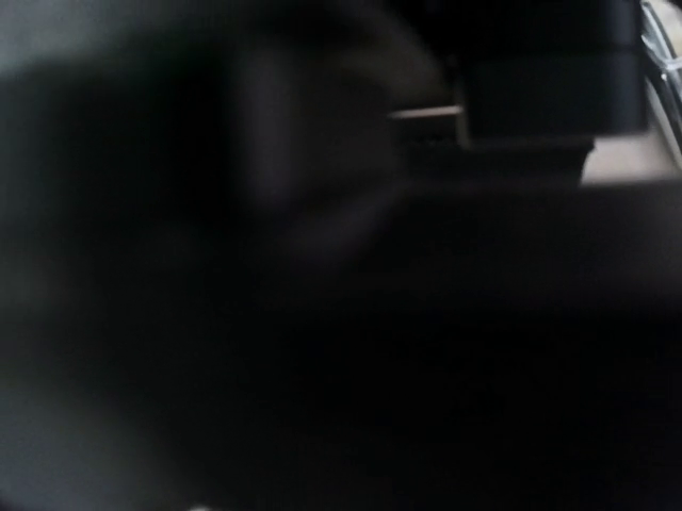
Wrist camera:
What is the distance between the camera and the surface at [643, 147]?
12.9 centimeters.
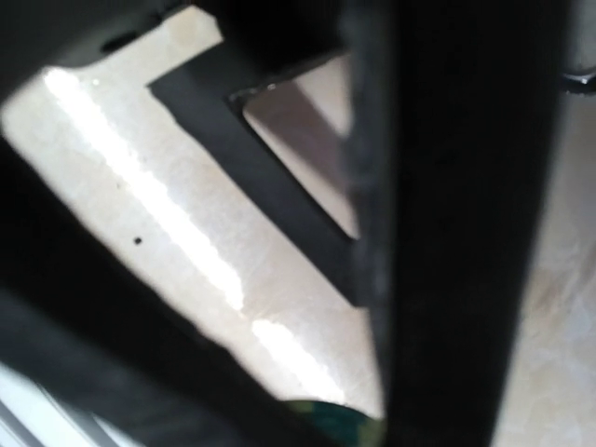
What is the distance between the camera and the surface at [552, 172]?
14.7 centimeters.
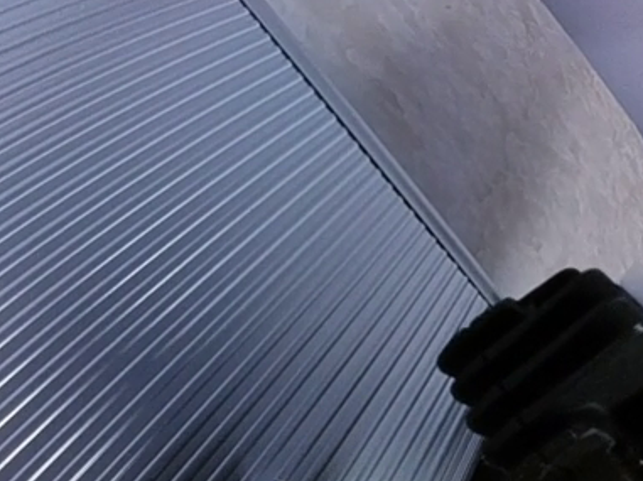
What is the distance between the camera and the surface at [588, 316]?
6.1 centimeters.
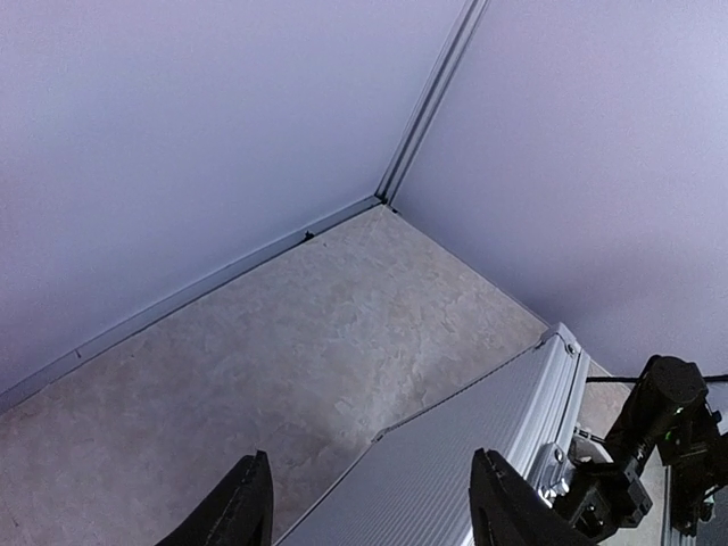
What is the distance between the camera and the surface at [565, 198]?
62.9 centimeters.
